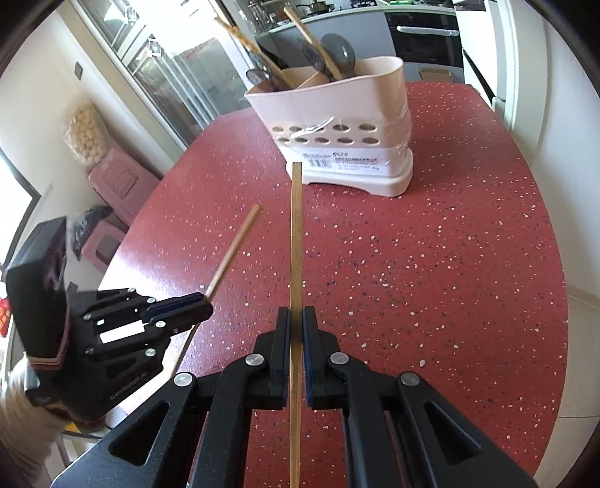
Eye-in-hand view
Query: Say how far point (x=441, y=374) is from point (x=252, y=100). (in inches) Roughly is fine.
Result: 12in
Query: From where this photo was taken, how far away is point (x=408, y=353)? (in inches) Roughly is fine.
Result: 6in
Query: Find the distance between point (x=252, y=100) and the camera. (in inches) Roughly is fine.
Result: 8in
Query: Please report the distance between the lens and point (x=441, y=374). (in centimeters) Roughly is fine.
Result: 14cm
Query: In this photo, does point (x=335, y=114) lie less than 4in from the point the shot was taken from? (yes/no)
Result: No
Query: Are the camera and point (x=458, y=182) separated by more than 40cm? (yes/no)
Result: No
